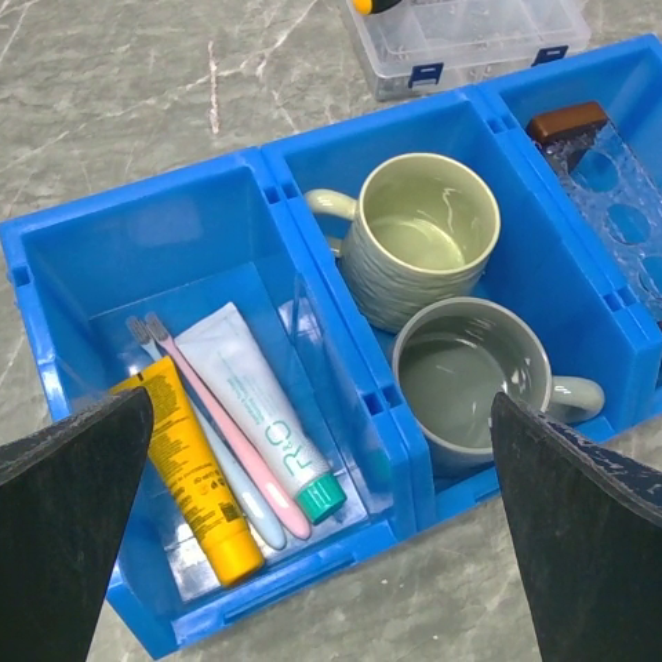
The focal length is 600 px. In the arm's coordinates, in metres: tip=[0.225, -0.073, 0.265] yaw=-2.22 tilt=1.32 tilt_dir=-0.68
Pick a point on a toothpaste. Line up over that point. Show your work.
Toothpaste: at (217, 344)
Going straight down, the gripper lands at: (289, 523)
Error right in the image ≈ -0.053 m
Error up in the image ≈ 0.113 m
Image right, in the arm's axes = (cos(yaw), sin(yaw)) = (cos(-2.22), sin(-2.22)) = (-0.605, -0.797)
Image up, in the arm's axes = (-sin(yaw), cos(yaw)) = (0.797, -0.605)
Move = error right * image right + error up * image up = -0.053 * (-0.605, -0.797) + 0.113 * (0.797, -0.605) = (0.122, -0.026) m
Target = tip + move = (0.225, -0.073) + (0.122, -0.026) = (0.347, -0.099) m
Length of the move = sqrt(0.122^2 + (-0.026)^2) = 0.125 m
Lined up already (within 0.02 m)? 0.125 >= 0.02, so no
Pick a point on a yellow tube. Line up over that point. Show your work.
Yellow tube: at (179, 448)
Going straight down, the gripper lands at: (289, 523)
Error right in the image ≈ -0.069 m
Error up in the image ≈ 0.041 m
Image right, in the arm's axes = (cos(yaw), sin(yaw)) = (cos(-2.22), sin(-2.22)) = (-0.605, -0.797)
Image up, in the arm's axes = (-sin(yaw), cos(yaw)) = (0.797, -0.605)
Move = error right * image right + error up * image up = -0.069 * (-0.605, -0.797) + 0.041 * (0.797, -0.605) = (0.074, 0.030) m
Target = tip + move = (0.225, -0.073) + (0.074, 0.030) = (0.299, -0.043) m
Length of the move = sqrt(0.074^2 + 0.030^2) = 0.080 m
Lined up already (within 0.02 m)? 0.080 >= 0.02, so no
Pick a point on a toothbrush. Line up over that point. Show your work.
Toothbrush: at (152, 331)
Going straight down, the gripper lands at: (289, 523)
Error right in the image ≈ -0.100 m
Error up in the image ≈ 0.126 m
Image right, in the arm's axes = (cos(yaw), sin(yaw)) = (cos(-2.22), sin(-2.22)) = (-0.605, -0.797)
Image up, in the arm's axes = (-sin(yaw), cos(yaw)) = (0.797, -0.605)
Move = error right * image right + error up * image up = -0.100 * (-0.605, -0.797) + 0.126 * (0.797, -0.605) = (0.161, 0.003) m
Target = tip + move = (0.225, -0.073) + (0.161, 0.003) = (0.386, -0.070) m
Length of the move = sqrt(0.161^2 + 0.003^2) = 0.161 m
Lined up already (within 0.02 m)? 0.161 >= 0.02, so no
